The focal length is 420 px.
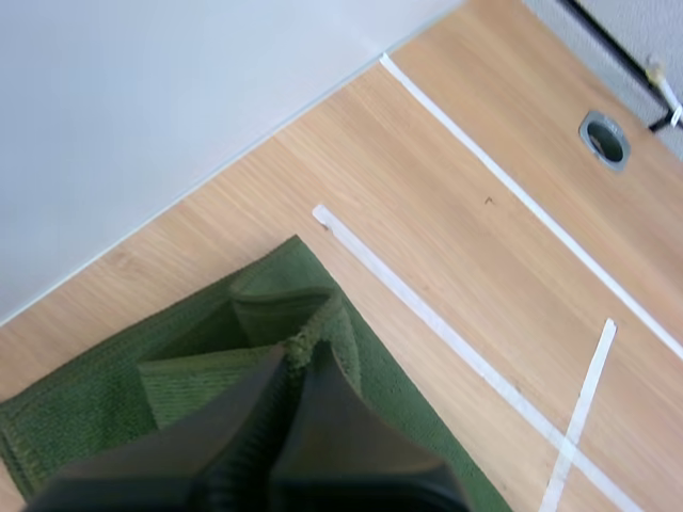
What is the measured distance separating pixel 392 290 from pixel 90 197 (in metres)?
0.186

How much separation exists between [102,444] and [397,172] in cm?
24.9

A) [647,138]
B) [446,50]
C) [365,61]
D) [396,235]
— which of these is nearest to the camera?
[396,235]

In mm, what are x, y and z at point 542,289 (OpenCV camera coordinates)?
(158, 30, 337)

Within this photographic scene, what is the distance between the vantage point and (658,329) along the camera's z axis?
378 millimetres

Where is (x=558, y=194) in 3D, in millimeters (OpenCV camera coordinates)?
(198, -56, 391)

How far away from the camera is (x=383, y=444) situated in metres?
0.061

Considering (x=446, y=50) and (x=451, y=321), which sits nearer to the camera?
(x=451, y=321)

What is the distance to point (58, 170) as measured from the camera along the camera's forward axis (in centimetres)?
19.1

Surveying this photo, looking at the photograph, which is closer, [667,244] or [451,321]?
[451,321]

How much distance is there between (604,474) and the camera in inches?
11.59

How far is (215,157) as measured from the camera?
0.261 metres

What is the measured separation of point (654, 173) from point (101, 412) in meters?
0.572

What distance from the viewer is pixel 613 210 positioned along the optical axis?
1.366 ft

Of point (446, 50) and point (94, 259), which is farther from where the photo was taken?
point (446, 50)

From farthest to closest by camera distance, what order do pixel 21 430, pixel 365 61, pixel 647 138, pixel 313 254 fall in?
pixel 647 138, pixel 365 61, pixel 313 254, pixel 21 430

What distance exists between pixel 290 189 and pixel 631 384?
31.5 centimetres

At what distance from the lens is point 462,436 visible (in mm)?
261

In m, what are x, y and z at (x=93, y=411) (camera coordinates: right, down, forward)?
(-0.118, 0.073, 0.189)

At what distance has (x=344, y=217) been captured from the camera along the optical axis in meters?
0.285

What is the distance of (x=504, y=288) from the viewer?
0.320m

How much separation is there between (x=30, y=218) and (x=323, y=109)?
19.8 centimetres

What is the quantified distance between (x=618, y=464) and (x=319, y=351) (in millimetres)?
305
